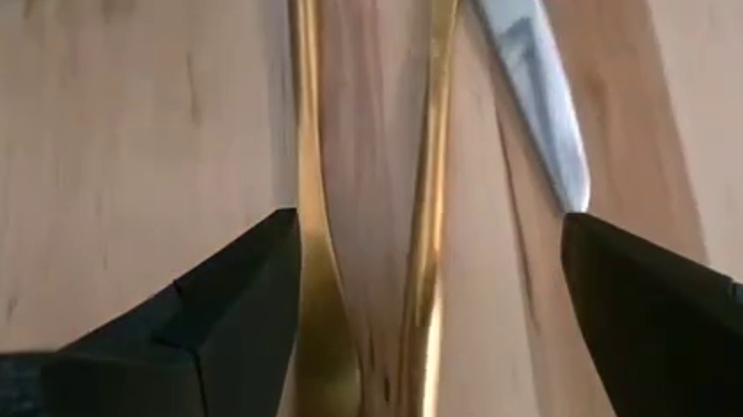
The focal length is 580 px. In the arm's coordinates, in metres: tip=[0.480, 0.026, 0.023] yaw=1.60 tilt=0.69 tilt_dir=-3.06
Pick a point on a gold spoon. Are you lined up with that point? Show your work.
Gold spoon: at (329, 375)
Where the gripper would land if lowered straight down: (443, 251)
Gap right in the image ≈ -0.026 m
Gap up in the image ≈ -0.027 m
Image right, in the arm's axes = (cos(yaw), sin(yaw)) = (cos(1.60), sin(1.60)) = (-0.029, 1.000)
Image up, in the arm's axes = (-sin(yaw), cos(yaw)) = (-1.000, -0.029)
Move = gap right × image right + gap up × image up = -0.026 × (-0.029, 1.000) + (-0.027) × (-1.000, -0.029) = (0.028, -0.025) m
Target = tip + move = (0.480, 0.026) + (0.028, -0.025) = (0.508, 0.001) m
Length of the move = √(0.028² + (-0.025)²) = 0.038 m
Lined up (within 0.02 m)? 0.038 ≥ 0.02, so no
